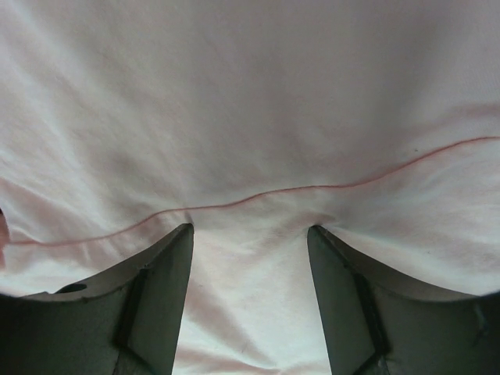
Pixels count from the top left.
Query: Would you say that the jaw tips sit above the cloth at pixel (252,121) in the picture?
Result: No.
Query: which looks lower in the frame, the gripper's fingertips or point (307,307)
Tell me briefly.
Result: Point (307,307) is lower in the frame.
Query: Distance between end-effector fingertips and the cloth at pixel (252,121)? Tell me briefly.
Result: Straight-line range from the fingertips to the cloth: 5.8cm.
